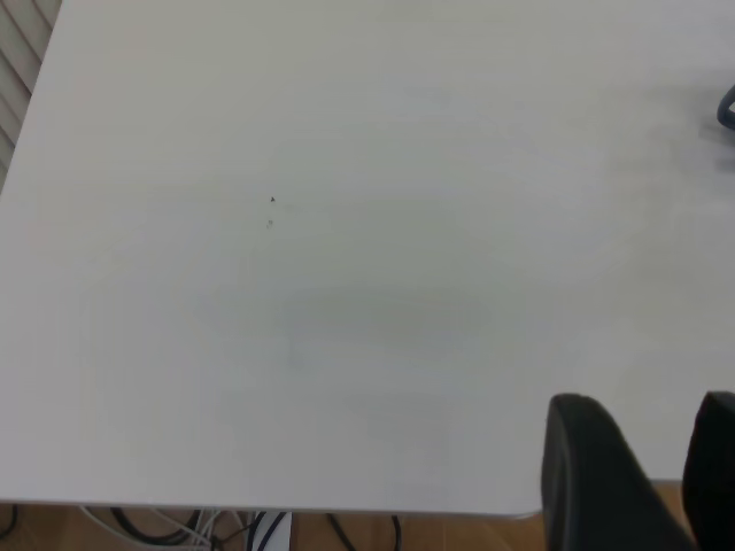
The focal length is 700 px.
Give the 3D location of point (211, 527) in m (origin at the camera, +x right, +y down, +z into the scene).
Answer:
(-0.262, 0.392, 1.139)

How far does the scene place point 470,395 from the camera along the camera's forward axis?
0.468 meters

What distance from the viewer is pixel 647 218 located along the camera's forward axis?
20.82 inches

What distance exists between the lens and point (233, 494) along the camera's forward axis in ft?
1.455

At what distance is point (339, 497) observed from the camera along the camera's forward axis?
0.441 metres

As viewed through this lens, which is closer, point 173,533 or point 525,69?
point 525,69

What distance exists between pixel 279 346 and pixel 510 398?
161 millimetres

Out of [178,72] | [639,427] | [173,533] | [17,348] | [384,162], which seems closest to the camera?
[639,427]

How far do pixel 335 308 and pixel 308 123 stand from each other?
0.172 metres

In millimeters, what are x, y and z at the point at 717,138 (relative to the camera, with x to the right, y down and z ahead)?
(270, -115, 562)

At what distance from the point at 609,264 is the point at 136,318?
0.341 metres

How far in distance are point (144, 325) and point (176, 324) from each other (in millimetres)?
23

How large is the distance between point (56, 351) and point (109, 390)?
51 mm

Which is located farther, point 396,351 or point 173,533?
point 173,533

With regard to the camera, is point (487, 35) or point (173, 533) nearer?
point (487, 35)

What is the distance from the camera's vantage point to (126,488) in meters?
0.447

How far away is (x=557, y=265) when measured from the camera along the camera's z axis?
51.2 cm

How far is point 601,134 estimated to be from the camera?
56.7cm

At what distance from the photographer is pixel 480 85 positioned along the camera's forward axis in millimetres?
595

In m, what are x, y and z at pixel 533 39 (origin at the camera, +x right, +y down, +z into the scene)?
(0.137, -0.213, 0.616)

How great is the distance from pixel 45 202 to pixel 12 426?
179 mm

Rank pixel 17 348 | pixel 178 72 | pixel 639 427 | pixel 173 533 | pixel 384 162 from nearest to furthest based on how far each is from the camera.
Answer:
1. pixel 639 427
2. pixel 17 348
3. pixel 384 162
4. pixel 178 72
5. pixel 173 533

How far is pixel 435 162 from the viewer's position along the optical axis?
0.559m
